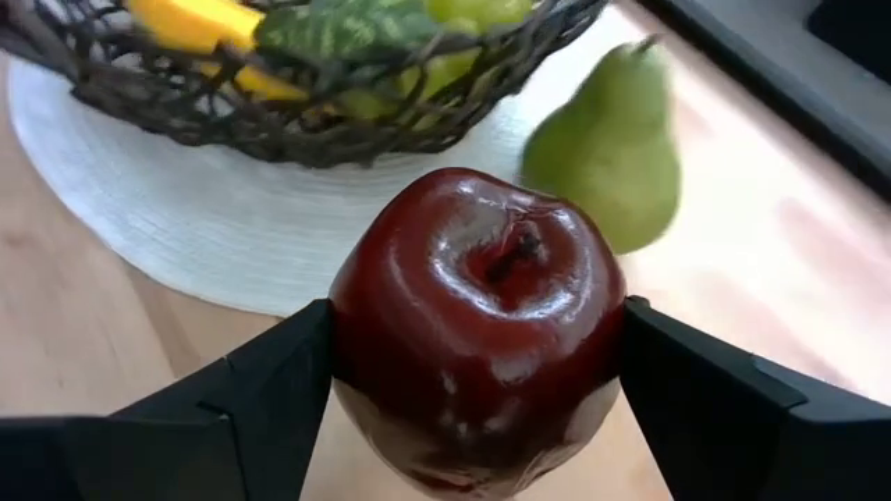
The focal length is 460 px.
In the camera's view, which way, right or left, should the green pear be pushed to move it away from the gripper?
right
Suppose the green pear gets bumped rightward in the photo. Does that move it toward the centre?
no
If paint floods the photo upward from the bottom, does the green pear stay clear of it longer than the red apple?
yes
